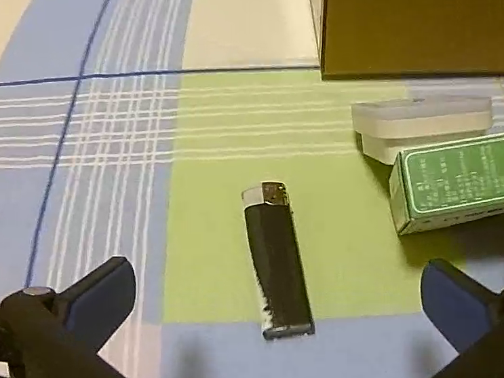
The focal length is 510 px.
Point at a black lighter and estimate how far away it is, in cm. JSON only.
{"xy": [277, 260], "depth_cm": 22.7}
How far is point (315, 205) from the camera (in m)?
0.257
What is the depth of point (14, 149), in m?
0.282
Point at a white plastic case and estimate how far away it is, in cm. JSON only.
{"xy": [416, 123], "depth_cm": 22.1}
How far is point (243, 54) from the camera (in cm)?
33.4
